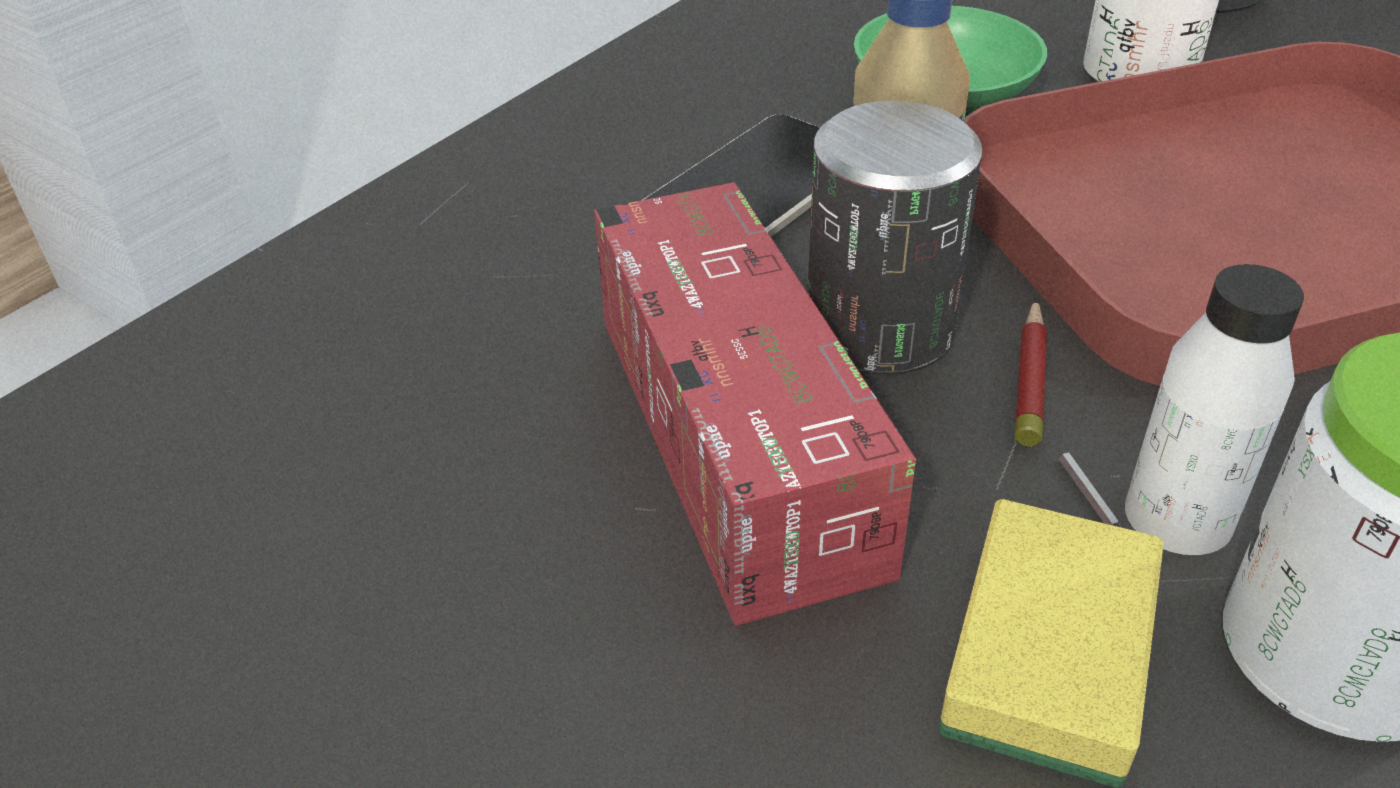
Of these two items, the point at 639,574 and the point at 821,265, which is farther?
the point at 821,265

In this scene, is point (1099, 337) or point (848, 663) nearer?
point (848, 663)

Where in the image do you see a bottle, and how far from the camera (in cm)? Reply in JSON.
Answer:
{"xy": [1216, 412], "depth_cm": 44.6}

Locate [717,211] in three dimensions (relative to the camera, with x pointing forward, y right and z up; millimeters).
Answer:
(566, 8, 85)

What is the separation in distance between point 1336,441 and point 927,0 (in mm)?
280

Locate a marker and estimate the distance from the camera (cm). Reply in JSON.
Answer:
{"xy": [1031, 379], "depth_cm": 56.0}

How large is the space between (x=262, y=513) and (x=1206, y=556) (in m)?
0.40

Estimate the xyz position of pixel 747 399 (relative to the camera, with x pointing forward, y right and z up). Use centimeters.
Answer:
(46.8, 1.8, -0.2)

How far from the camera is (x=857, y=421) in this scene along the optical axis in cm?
45.7

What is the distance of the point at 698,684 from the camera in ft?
1.49

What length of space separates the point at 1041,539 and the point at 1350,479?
12.1cm

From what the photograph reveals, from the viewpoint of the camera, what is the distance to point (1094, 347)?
59.1 centimetres

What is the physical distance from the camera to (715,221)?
1.835ft

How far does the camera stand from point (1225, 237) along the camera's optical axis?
0.66 meters

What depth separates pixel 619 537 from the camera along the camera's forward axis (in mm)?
510

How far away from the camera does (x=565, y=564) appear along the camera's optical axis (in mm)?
500

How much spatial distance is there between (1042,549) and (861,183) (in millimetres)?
169

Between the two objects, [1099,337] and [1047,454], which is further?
[1099,337]

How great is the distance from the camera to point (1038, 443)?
542 millimetres
